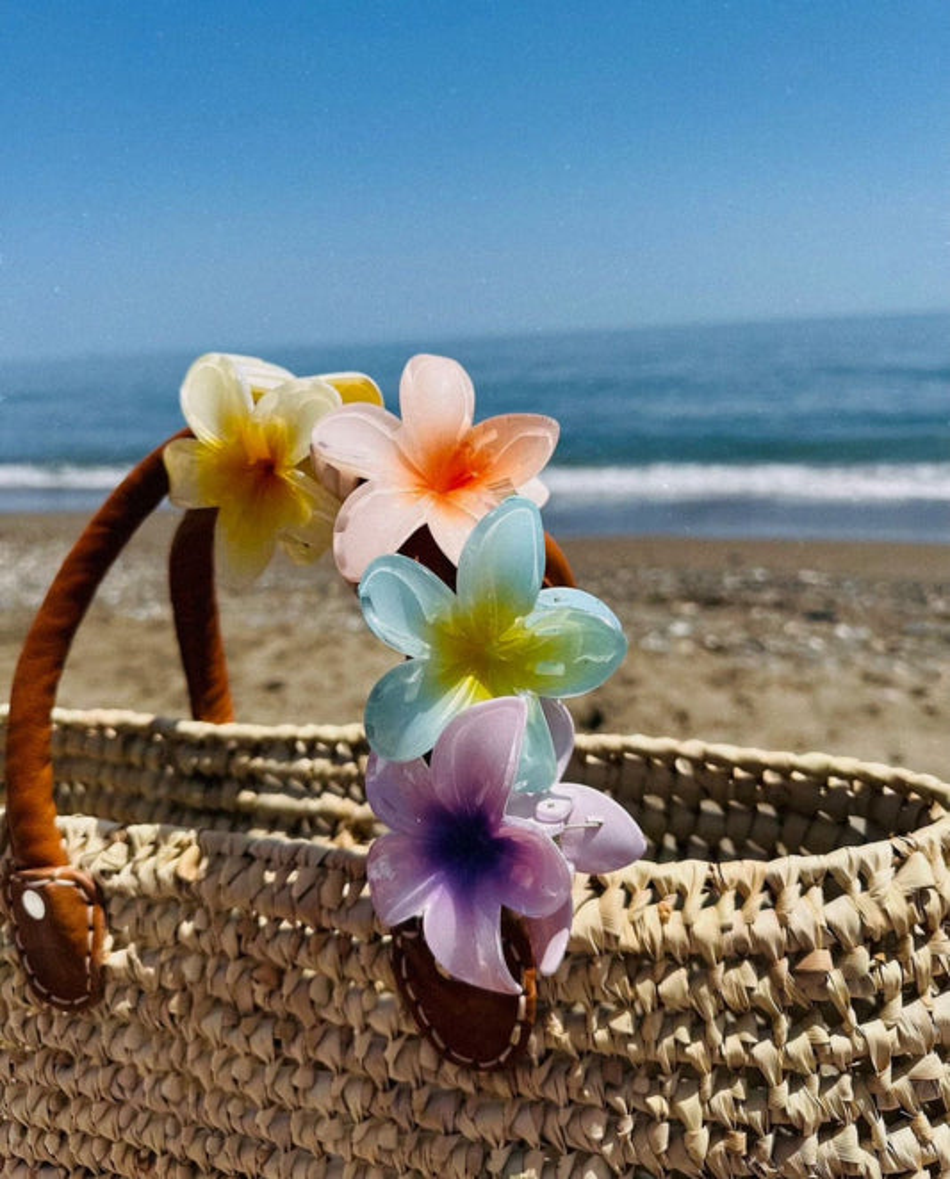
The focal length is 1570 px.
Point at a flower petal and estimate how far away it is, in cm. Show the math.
Location: (503, 565)
Edges: (489, 626), (521, 499)
Apparent span = sqrt((521 - 489)**2 + (626 - 499)**2) = 131 px
True span ~ 3.7 cm
Depth = focal length * true span / apparent span = 1570 * 3.7 / 131 = 44.3 cm
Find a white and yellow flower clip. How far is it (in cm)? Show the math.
Location: (259, 458)
Edges: (252, 579), (259, 360)
Apparent span = sqrt((259 - 252)**2 + (579 - 360)**2) = 219 px
True span ~ 7.4 cm
Depth = focal length * true span / apparent span = 1570 * 7.4 / 219 = 53.1 cm
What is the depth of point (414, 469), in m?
0.487
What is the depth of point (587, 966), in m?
0.473
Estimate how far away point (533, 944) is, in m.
0.466
